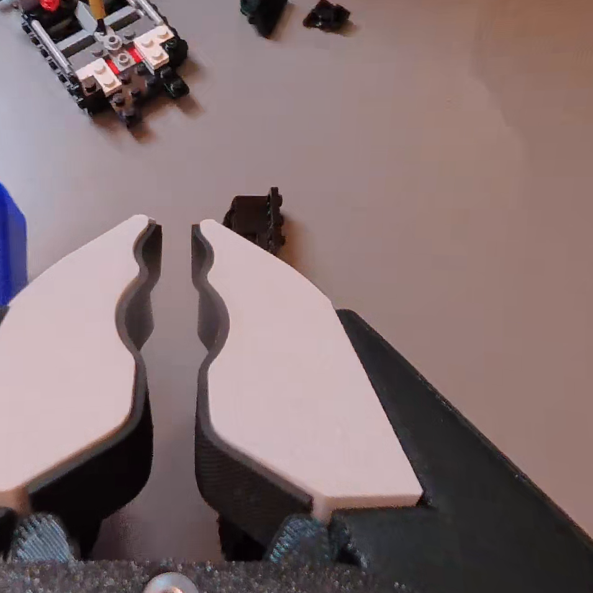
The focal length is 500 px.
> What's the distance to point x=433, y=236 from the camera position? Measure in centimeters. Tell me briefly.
Point x=433, y=236 sits 22.1 cm from the camera.
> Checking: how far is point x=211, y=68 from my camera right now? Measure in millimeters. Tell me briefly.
Seen from the camera, point x=211, y=68 lies at a depth of 216 mm.
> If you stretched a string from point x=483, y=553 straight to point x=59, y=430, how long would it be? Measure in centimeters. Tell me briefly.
Point x=59, y=430 lies at a distance from point x=483, y=553 of about 5.4 cm.
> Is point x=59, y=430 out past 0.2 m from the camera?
no
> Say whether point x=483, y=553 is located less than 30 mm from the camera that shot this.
no
